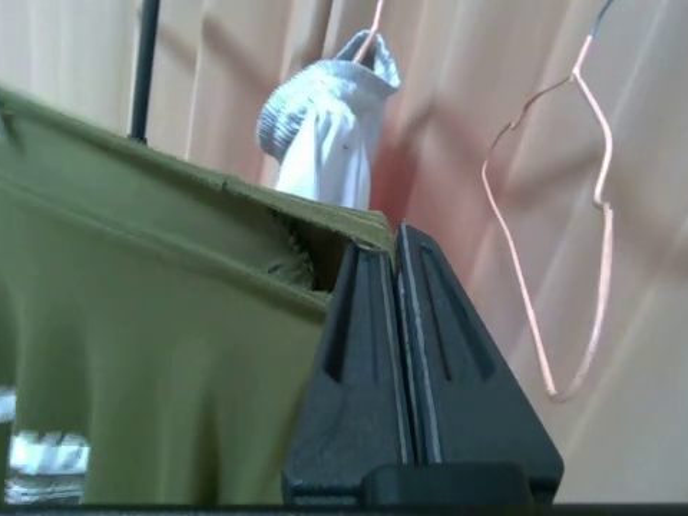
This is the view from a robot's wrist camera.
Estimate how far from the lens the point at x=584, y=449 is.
Maybe 50 centimetres.
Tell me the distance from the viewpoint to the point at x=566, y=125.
Roughly 45 centimetres from the viewpoint.
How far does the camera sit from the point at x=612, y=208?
Depth: 44 centimetres.
